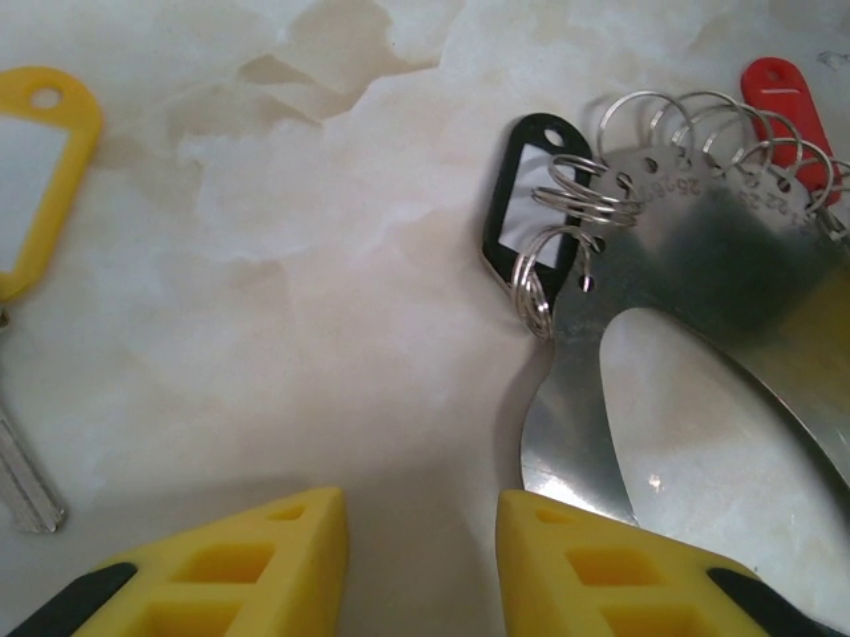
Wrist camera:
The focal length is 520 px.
Find how much the red-tagged key is above or below the end effector axis, per the wrist camera. (in centimetres)
=> 6.8 cm up
Give me the side offset to the red-tagged key, measured from the fingertips. (in centimetres)
=> 10.3 cm right
how far forward along the tool axis is the red-tagged key relative to the finger tips
(in centimetres)
=> 9.7 cm
